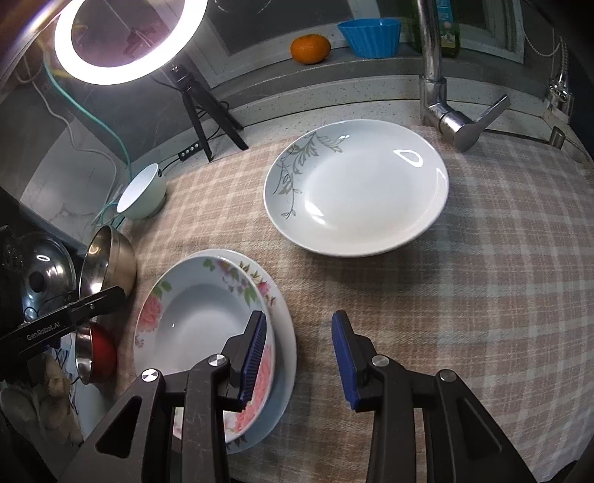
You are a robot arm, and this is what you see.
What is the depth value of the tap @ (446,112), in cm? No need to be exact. Looks like 18 cm.
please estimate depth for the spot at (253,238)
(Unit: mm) 240 mm or so.
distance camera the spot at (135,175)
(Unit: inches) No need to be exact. 22 in or so.
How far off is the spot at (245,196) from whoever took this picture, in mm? Its depth is about 275 mm.
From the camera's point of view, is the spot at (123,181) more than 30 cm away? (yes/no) yes
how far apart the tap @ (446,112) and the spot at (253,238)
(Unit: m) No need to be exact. 0.27 m
